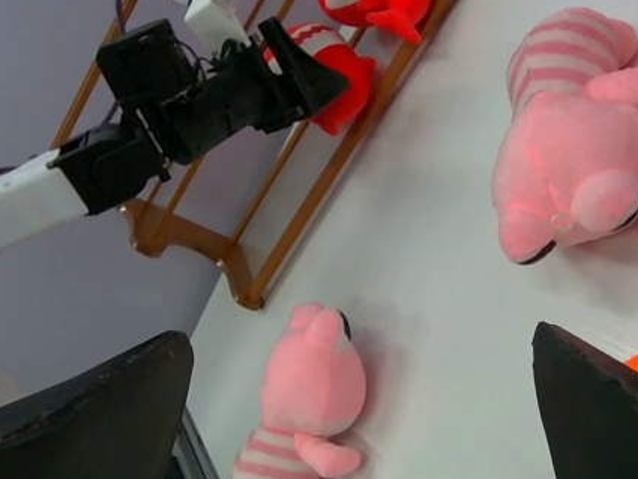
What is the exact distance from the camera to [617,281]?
0.353m

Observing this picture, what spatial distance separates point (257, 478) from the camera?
0.490 m

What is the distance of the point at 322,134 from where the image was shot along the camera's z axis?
0.818 m

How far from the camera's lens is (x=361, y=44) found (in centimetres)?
81.2

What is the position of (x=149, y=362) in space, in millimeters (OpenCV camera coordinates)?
(-35, 25, 125)

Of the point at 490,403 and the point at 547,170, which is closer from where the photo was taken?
the point at 547,170

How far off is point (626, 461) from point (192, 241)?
772 mm

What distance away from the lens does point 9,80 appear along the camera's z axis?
833 mm

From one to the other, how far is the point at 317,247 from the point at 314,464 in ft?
0.979

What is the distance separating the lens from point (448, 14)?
67.9 centimetres

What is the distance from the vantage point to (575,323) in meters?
0.367

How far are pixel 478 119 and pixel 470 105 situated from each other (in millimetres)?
25

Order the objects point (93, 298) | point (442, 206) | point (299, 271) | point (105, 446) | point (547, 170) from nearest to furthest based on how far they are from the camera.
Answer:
point (105, 446)
point (547, 170)
point (442, 206)
point (299, 271)
point (93, 298)

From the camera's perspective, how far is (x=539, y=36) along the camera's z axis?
0.396m

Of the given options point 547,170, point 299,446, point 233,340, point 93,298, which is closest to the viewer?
point 547,170

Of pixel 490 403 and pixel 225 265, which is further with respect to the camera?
pixel 225 265

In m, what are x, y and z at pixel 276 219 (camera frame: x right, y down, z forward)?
(-0.056, -0.026, 0.826)

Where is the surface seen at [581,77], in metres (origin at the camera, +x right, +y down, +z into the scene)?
(0.170, -0.105, 0.372)

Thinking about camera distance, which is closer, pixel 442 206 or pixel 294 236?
pixel 442 206

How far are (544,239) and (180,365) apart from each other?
25.6 cm

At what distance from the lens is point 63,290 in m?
0.917

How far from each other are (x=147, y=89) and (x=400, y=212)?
0.845 ft

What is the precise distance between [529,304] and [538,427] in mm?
88
